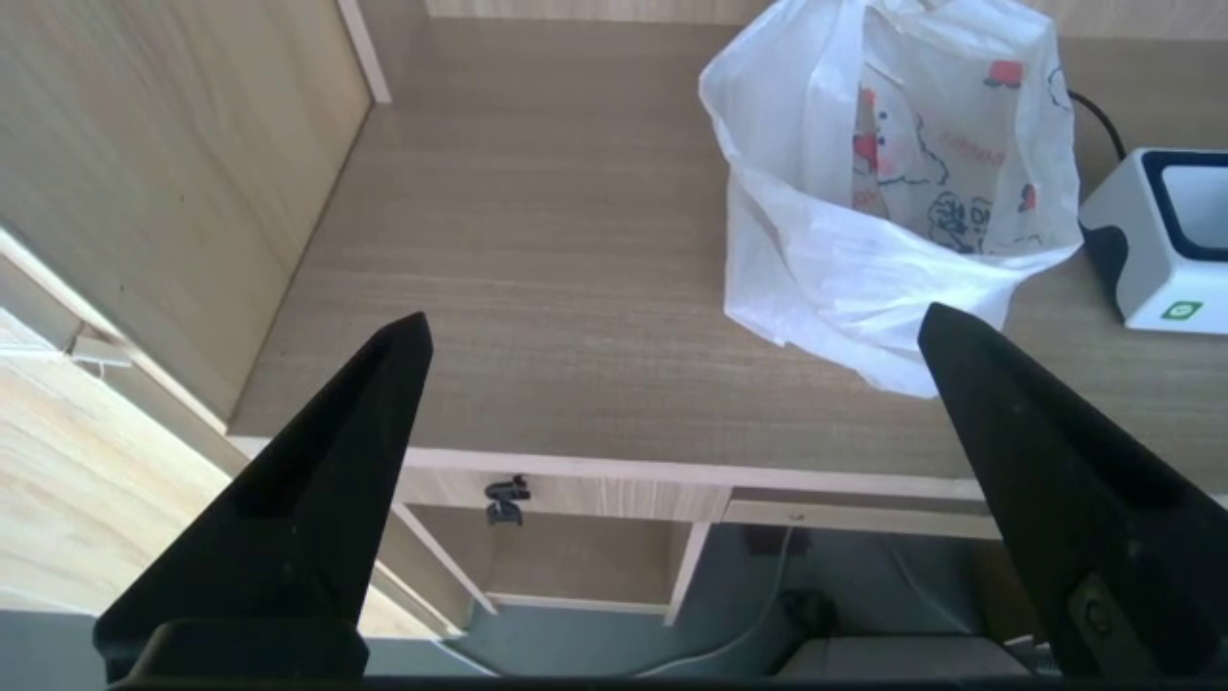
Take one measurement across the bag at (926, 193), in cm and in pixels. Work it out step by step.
Real span: about 20.6 cm
Edges: (727, 207), (1078, 183)
Apparent span = sqrt((1078 - 727)^2 + (207 - 183)^2) = 352 px
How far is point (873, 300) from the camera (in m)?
0.337
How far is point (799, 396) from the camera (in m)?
0.384
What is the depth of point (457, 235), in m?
0.459
